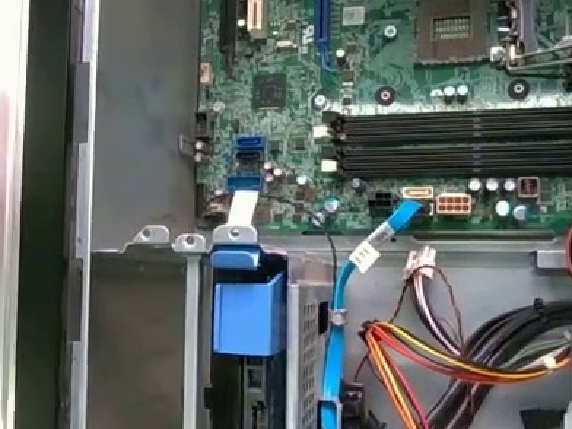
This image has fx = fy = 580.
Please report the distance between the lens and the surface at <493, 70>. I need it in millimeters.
336 millimeters

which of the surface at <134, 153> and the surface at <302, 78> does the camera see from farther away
the surface at <302, 78>

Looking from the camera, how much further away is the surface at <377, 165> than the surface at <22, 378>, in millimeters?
127 millimeters

